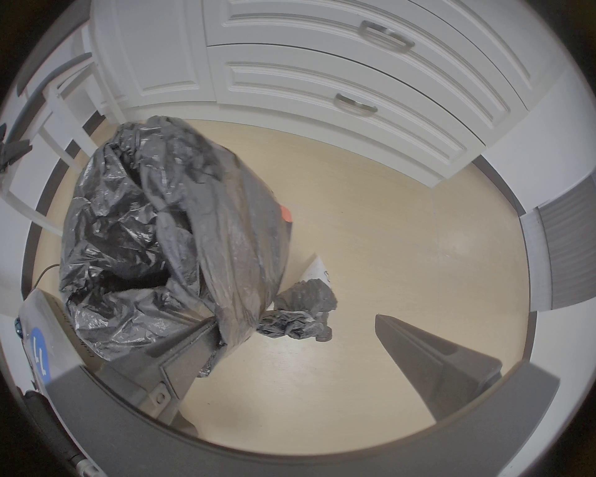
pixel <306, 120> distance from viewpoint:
40.0cm
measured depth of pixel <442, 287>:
37.8cm
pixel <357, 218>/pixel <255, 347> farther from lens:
pixel <357, 218>
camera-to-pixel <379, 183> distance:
44.9cm
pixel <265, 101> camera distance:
35.6cm
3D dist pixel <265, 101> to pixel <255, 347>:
60.4cm
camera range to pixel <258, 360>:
27.3cm
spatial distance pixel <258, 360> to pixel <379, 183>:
56.2cm
